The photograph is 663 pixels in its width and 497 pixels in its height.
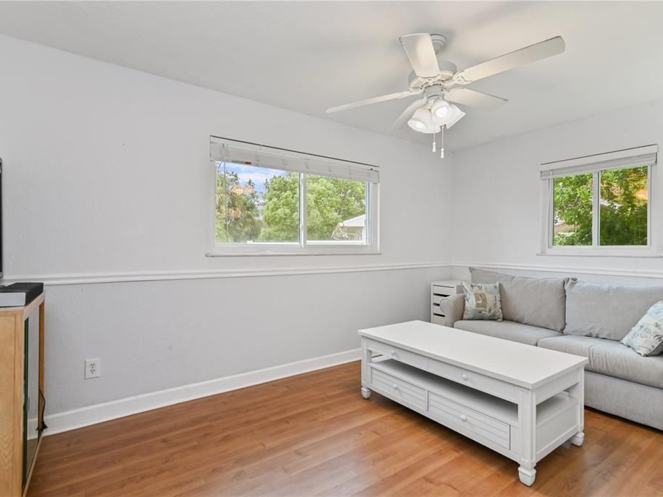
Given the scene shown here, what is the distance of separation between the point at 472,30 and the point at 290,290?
2.28m

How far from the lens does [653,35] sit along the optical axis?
2057mm

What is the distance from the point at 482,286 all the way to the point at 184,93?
3058 mm

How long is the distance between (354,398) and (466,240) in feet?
8.38

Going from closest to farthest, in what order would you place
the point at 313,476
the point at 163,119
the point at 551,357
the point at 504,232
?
the point at 313,476, the point at 551,357, the point at 163,119, the point at 504,232

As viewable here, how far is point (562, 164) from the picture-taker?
11.5 ft

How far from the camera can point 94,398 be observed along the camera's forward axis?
231 cm

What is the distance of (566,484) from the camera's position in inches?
68.4

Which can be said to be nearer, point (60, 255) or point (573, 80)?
point (60, 255)

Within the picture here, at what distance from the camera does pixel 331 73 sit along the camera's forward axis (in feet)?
8.19

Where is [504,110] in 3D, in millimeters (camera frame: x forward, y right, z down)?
(3175, 1501, -1199)

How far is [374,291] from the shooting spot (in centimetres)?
380

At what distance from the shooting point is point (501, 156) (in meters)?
4.04

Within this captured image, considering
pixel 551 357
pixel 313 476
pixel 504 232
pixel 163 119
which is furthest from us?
pixel 504 232

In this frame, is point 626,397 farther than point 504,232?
No

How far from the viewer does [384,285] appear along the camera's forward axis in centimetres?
389

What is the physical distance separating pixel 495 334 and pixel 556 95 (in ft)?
6.46

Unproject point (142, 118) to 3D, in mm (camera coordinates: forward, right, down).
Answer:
(2486, -1310, -905)

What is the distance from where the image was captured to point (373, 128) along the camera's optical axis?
366 centimetres

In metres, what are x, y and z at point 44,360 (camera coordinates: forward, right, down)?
(2.10, -1.69, 0.66)

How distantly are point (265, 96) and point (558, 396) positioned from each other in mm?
2878

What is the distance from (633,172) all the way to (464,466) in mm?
2946

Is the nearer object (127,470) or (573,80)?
(127,470)
